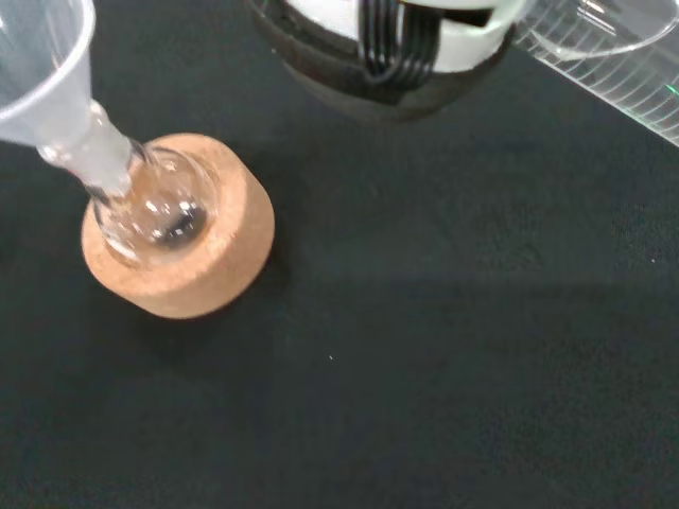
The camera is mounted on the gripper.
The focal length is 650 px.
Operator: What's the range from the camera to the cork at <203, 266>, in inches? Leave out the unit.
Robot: 10.3
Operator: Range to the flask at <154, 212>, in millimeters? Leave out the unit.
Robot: 263
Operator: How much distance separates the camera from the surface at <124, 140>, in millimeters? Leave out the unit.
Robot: 241
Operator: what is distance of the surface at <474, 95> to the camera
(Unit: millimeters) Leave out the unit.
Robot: 292
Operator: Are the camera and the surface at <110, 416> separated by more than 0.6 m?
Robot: nope
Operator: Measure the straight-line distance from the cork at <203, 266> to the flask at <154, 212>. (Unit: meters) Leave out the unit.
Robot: 0.030
